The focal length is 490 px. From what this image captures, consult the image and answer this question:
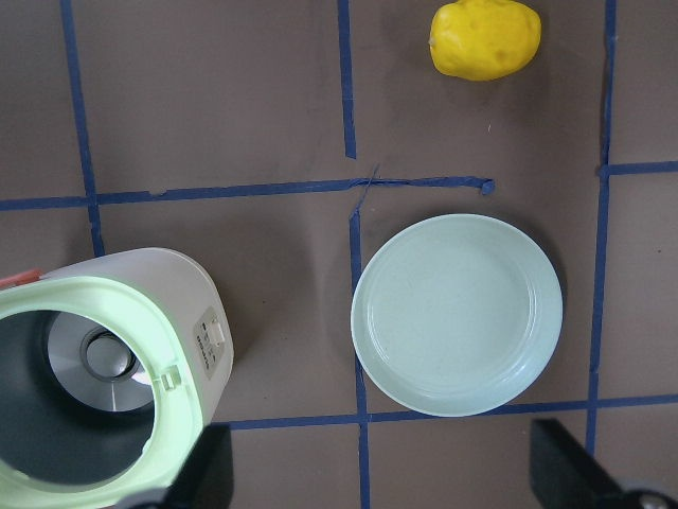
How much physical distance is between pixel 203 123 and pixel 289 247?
0.451ft

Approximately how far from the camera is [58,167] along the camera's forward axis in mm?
451

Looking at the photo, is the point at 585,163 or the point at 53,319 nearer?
the point at 53,319

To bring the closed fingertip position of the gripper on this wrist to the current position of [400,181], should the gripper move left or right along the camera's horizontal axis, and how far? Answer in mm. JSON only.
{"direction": "right", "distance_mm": 41}

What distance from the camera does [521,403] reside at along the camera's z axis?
503 millimetres

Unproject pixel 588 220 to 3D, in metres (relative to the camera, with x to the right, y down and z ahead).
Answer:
(0.232, -0.030, 0.467)

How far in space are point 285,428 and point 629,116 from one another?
1.474ft

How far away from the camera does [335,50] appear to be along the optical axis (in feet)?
1.43

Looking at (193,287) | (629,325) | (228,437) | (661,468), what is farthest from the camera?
(661,468)

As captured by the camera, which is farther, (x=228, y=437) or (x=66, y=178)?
(x=66, y=178)

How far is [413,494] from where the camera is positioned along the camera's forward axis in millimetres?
521

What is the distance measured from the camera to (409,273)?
46.3 cm

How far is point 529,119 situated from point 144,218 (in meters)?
0.37

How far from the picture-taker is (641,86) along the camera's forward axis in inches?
17.47

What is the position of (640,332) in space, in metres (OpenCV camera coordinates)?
(0.296, 0.081, 0.490)

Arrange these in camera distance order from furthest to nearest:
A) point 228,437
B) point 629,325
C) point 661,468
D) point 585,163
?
point 661,468 > point 629,325 > point 585,163 > point 228,437

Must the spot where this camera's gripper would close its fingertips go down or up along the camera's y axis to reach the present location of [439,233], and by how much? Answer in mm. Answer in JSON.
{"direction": "up", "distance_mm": 76}

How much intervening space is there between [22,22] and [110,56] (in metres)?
0.08

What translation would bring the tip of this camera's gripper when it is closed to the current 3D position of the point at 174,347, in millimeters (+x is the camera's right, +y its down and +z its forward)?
(-123, 3, 161)

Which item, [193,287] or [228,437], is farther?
[193,287]

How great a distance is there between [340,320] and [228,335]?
4.32 inches

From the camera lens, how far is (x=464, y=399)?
48.6 centimetres

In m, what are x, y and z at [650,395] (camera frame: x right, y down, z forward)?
(0.316, 0.148, 0.503)

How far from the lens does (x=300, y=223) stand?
18.28 inches

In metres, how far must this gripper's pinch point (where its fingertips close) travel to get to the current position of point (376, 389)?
0.35

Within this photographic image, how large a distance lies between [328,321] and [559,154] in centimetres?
27.0

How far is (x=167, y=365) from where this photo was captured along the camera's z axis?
1.025ft
